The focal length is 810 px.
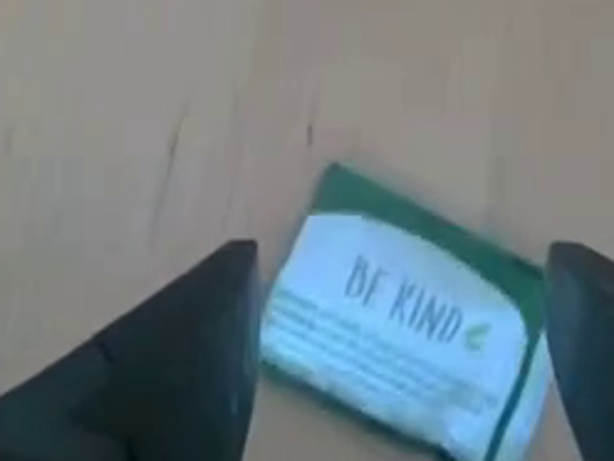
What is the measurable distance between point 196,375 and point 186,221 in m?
0.067

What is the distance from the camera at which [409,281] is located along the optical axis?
0.467ft

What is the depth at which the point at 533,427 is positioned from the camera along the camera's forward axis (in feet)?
0.470

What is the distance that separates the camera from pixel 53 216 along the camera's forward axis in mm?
138

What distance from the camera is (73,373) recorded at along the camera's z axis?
2.75 inches

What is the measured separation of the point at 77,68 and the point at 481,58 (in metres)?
0.075

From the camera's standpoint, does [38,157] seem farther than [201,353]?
Yes

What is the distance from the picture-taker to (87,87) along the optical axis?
14.2 cm

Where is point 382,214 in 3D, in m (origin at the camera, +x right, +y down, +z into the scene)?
(0.013, -0.003, 0.144)

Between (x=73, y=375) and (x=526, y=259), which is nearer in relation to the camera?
(x=73, y=375)

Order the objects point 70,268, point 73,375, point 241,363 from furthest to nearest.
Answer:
point 70,268 → point 241,363 → point 73,375

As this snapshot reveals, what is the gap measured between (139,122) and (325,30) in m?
0.038

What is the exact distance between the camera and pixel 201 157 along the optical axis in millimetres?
143

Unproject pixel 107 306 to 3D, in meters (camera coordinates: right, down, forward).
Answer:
(-0.034, 0.012, 0.138)

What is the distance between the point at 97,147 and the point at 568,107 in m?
0.088

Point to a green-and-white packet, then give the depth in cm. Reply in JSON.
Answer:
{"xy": [402, 318], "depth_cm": 14.1}

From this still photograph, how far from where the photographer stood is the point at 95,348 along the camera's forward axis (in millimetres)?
75

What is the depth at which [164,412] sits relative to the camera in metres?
0.067
